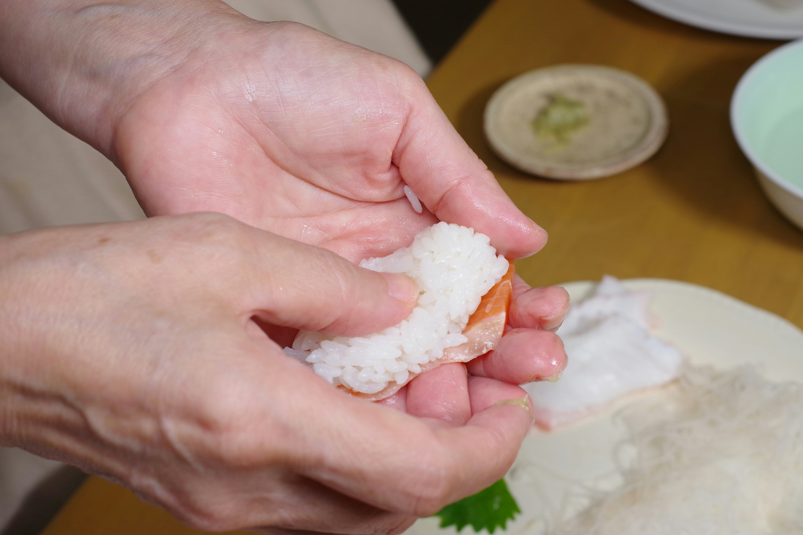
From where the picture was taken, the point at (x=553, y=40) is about fifty centimetres away.
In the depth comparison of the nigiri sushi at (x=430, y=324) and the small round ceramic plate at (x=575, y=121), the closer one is the nigiri sushi.
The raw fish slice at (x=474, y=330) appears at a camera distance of twenty-eight centimetres.
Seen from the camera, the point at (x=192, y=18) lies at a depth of thirty-one centimetres.
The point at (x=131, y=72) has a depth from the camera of thirty centimetres.
